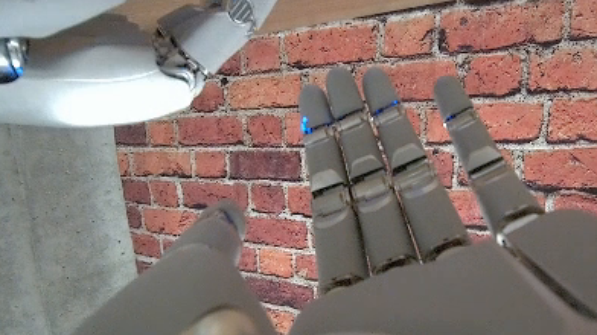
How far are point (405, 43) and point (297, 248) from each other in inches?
17.11

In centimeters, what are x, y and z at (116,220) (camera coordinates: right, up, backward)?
(-47.5, -13.4, -100.4)

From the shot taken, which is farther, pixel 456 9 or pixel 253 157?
pixel 253 157

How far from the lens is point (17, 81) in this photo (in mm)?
179

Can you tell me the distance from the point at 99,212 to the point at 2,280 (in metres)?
0.219

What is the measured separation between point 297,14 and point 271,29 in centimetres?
10.0

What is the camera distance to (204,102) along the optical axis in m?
0.808

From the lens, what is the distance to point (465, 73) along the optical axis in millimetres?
526

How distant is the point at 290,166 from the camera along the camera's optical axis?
71.7cm

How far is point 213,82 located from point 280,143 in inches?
7.86

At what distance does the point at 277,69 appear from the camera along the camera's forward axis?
27.58 inches

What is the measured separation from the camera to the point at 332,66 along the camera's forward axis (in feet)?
2.102

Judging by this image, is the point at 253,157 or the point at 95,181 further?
the point at 95,181

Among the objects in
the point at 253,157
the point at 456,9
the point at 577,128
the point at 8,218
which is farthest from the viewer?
the point at 8,218

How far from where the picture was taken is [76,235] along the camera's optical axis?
953mm

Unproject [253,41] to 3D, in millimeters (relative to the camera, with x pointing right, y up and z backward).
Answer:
(-83, 230, -722)

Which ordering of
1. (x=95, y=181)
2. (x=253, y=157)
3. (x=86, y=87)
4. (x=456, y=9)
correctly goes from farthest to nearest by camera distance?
(x=95, y=181) → (x=253, y=157) → (x=456, y=9) → (x=86, y=87)

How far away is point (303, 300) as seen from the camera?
74.5 centimetres

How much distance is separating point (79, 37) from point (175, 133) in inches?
27.58

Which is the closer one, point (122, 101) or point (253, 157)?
point (122, 101)

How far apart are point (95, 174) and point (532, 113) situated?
101.3cm

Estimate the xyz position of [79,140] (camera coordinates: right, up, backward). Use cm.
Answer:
(-53.4, 5.7, -96.5)

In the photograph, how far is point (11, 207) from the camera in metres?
0.877
